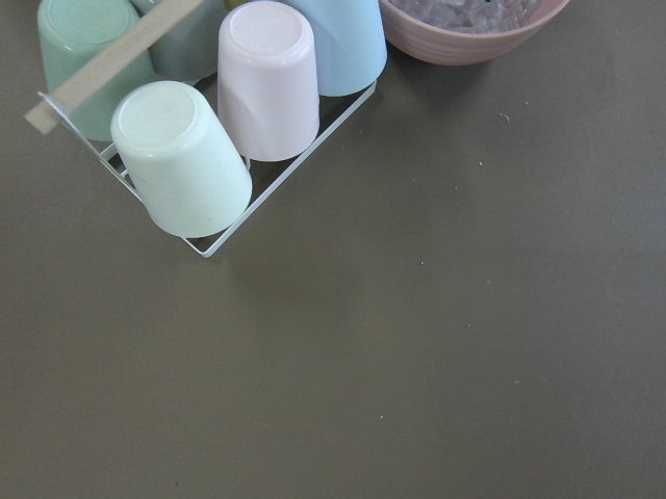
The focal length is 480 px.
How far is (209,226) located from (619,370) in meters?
0.355

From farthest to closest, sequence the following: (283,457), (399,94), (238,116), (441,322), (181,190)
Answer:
(399,94) → (441,322) → (283,457) → (238,116) → (181,190)

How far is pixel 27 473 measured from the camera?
0.371 metres

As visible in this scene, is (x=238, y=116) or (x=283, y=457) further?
(x=283, y=457)

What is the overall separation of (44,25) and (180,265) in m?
0.199

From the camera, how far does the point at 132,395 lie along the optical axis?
38.7 cm

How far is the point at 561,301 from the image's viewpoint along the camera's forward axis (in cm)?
41.9

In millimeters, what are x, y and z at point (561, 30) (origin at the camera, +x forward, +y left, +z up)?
(482, -228, 222)

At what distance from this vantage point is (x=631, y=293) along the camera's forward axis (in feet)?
1.390

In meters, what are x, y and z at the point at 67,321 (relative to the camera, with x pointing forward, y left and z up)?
(0.398, 0.219, -0.057)

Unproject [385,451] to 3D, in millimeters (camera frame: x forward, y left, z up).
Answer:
(386, -41, -159)

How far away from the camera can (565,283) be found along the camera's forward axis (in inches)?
16.67

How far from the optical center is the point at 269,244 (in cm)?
42.0

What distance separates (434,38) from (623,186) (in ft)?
0.746

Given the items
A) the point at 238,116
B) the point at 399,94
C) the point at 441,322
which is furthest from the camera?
the point at 399,94

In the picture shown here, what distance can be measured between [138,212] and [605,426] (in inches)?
17.02

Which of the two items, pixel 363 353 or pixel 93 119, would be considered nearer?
pixel 93 119

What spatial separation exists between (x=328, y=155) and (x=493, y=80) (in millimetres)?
179

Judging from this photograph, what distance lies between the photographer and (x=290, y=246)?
421 mm

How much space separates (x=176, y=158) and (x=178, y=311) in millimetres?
174

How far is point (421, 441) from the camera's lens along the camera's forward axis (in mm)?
389

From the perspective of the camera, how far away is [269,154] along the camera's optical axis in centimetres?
33.8

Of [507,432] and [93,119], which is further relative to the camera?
[507,432]
